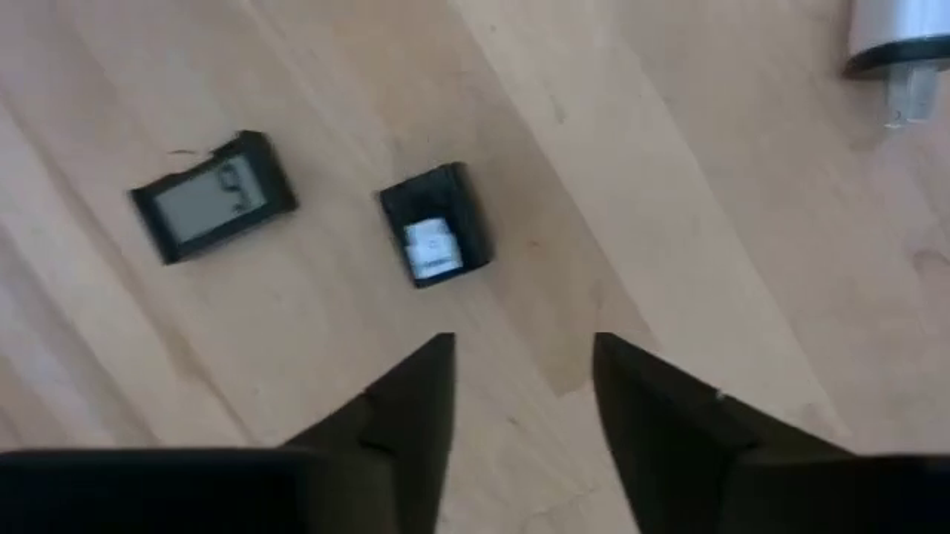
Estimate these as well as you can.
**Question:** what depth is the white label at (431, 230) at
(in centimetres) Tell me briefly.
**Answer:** From the lens, the white label at (431, 230) is about 16.7cm away.

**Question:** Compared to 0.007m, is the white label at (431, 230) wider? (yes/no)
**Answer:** yes

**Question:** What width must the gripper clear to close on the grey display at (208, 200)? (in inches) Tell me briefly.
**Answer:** The span of the grey display at (208, 200) from edge to edge is 1.2in.

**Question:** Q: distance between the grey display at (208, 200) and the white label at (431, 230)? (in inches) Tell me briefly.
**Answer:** The grey display at (208, 200) and the white label at (431, 230) sit about 4.0in from each other.

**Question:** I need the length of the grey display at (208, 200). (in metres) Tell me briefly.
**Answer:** In the real world, the longest dimension of the grey display at (208, 200) is about 0.063m.

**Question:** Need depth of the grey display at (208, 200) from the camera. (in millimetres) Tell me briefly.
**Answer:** The grey display at (208, 200) sits 199mm from the camera.

